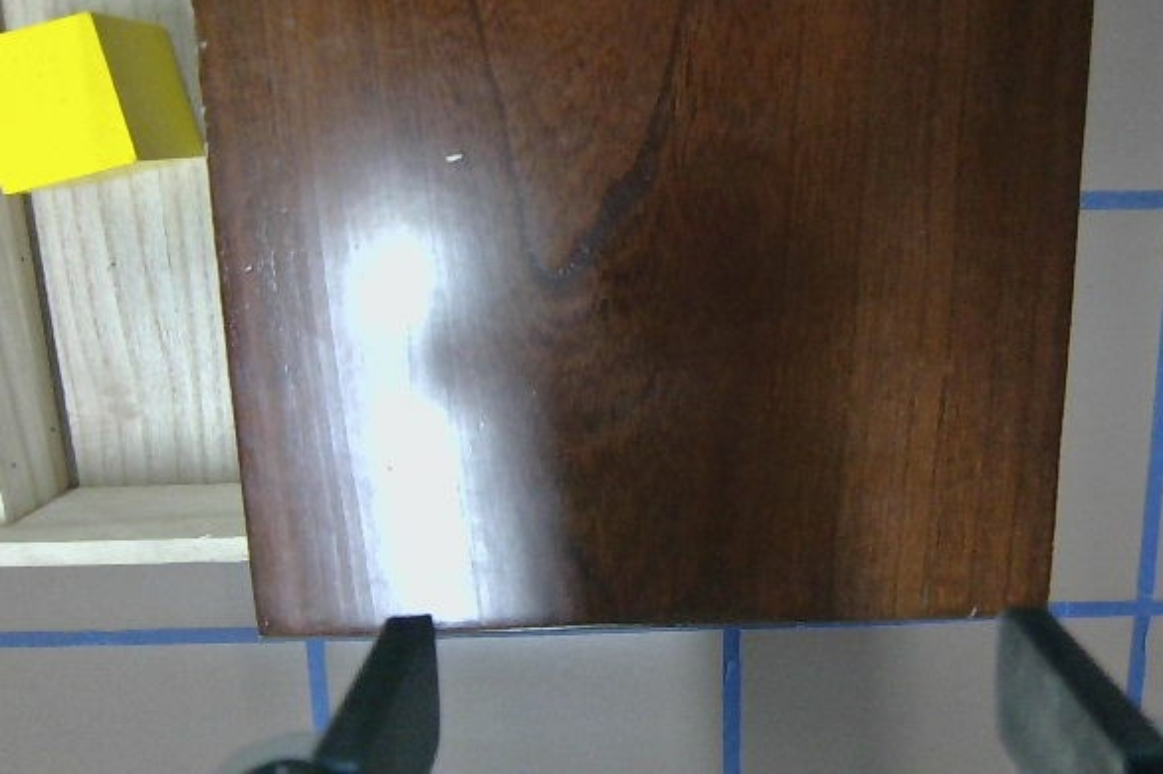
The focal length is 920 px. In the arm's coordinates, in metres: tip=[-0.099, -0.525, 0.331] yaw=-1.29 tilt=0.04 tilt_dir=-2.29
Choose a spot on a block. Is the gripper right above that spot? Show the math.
Block: at (94, 99)
Spot straight below the gripper: (673, 425)
Error right in the image ≈ -0.189 m
Error up in the image ≈ 0.107 m
Image right, in the arm's axes = (cos(yaw), sin(yaw)) = (cos(-1.29), sin(-1.29)) = (0.277, -0.961)
Image up, in the arm's axes = (-sin(yaw), cos(yaw)) = (0.961, 0.277)
Move = error right · image right + error up · image up = -0.189 · (0.277, -0.961) + 0.107 · (0.961, 0.277) = (0.050, 0.211) m
New position = tip + move = (-0.099, -0.525) + (0.050, 0.211) = (-0.049, -0.314) m
Length of the move = √(0.050² + 0.211²) = 0.217 m
Lined up (within 0.02 m)? 0.217 ≥ 0.02, so no
